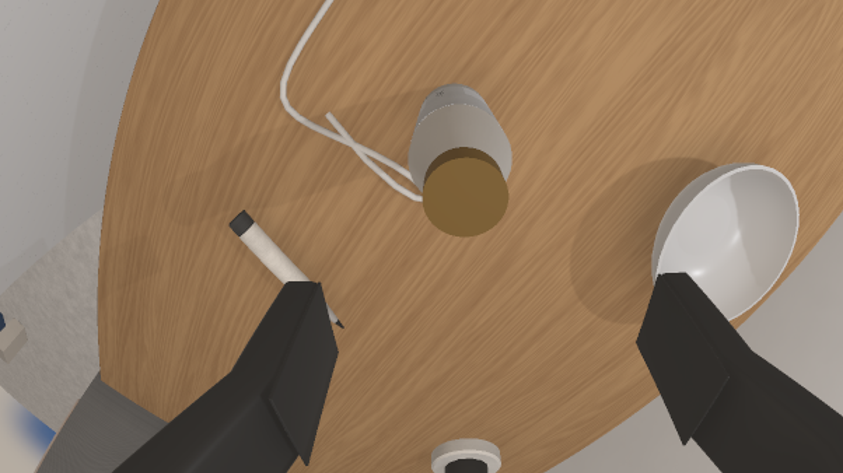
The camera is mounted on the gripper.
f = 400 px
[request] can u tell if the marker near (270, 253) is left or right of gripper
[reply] Left.
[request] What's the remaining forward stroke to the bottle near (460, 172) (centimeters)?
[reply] Roughly 5.2 cm.
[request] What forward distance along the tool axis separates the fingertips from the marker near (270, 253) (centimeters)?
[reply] Roughly 17.6 cm.
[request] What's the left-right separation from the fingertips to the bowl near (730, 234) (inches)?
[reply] 9.8 in to the right.
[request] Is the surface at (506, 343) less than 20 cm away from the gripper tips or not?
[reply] No.
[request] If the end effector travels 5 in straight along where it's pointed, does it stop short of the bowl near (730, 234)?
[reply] Yes.
